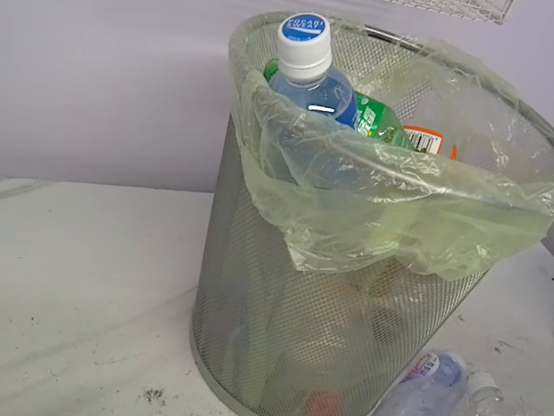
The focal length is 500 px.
**Question:** how far apart the spot at pixel (47,171) and the spot at pixel (452,185)
Use cm.
**Answer:** 55.4 cm.

**Question:** Is the gap between the camera and the spot at pixel (414,176) smaller than 10 cm?
**Answer:** No.

**Question:** What's the depth to the spot at pixel (457,332) (cm)?
**Answer:** 64.8 cm.

